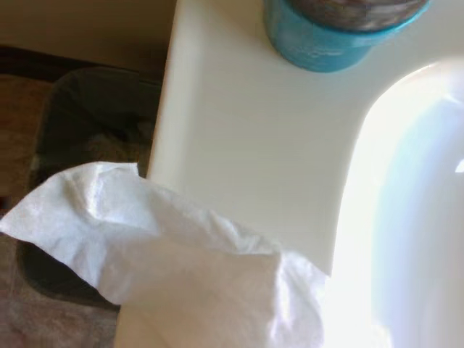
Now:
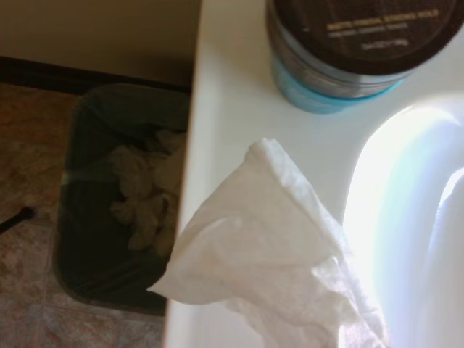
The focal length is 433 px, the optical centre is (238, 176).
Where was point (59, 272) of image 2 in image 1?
[24, 263]
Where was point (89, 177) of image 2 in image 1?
[63, 163]
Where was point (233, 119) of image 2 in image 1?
[218, 76]
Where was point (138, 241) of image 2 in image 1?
hidden
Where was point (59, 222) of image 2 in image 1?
hidden
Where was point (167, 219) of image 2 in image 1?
hidden
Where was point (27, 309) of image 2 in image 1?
out of view
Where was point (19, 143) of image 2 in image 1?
out of view
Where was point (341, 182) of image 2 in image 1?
[338, 155]
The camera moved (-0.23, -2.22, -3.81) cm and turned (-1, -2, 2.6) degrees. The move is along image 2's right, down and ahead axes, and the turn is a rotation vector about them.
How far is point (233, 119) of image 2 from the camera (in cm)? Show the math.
In image 1: (218, 76)
Lens distortion: small
Corrected for the turn = (218, 76) rotated by (1, 2, -2.6) degrees = (228, 69)
Shift in y = 69 − 119 = -50 px
Pixels from centre = 69 − 176 = -107 px
Depth = (focal length × move down − pixels from centre × move ahead) ÷ shift = (433 × (-2.22) − (-107) × (-3.81)) ÷ (-50) = (-961.26 − 407.67) ÷ (-50) = -1368.93 ÷ (-50) = 27.4 cm
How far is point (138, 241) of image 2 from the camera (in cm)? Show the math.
In image 1: hidden, so can't triangulate
Depth by eye ≈ 96.7 cm
